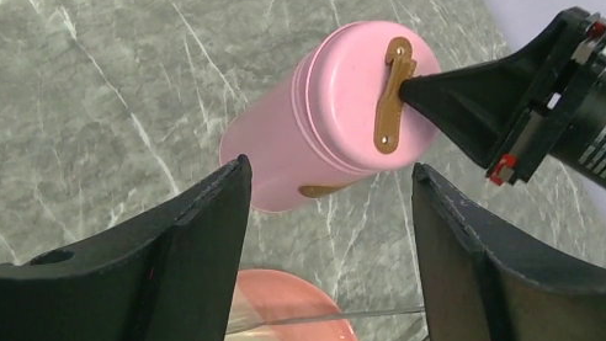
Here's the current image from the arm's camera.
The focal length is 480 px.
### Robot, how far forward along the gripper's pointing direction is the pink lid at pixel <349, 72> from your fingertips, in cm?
14.6 cm

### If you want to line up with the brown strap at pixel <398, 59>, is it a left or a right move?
Right

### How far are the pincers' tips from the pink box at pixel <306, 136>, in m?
0.180 m

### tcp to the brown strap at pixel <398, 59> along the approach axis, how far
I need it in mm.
157 mm

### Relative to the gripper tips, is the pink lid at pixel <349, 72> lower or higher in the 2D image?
Higher

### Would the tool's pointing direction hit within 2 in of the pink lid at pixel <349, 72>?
No

